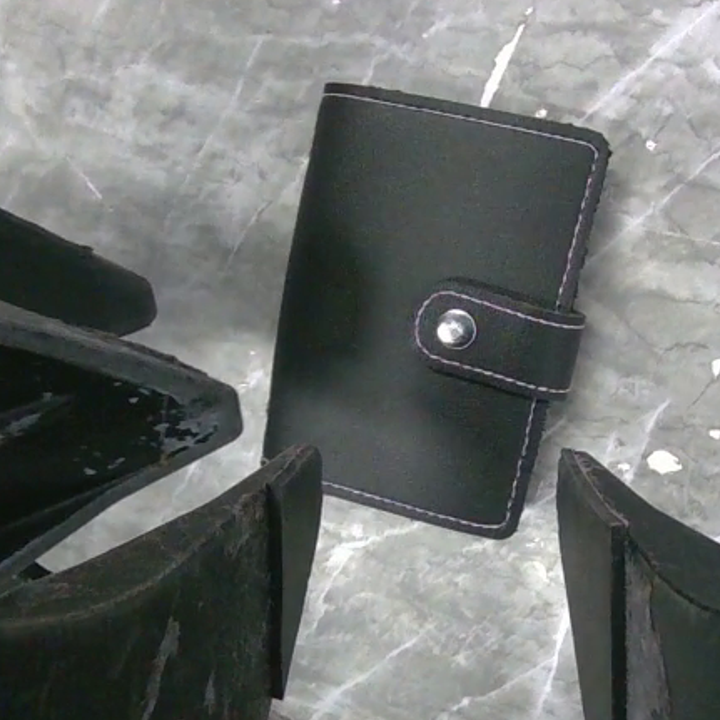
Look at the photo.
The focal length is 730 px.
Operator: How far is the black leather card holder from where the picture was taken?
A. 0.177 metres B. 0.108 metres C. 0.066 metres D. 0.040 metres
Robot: A
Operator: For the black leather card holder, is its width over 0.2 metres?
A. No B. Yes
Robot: A
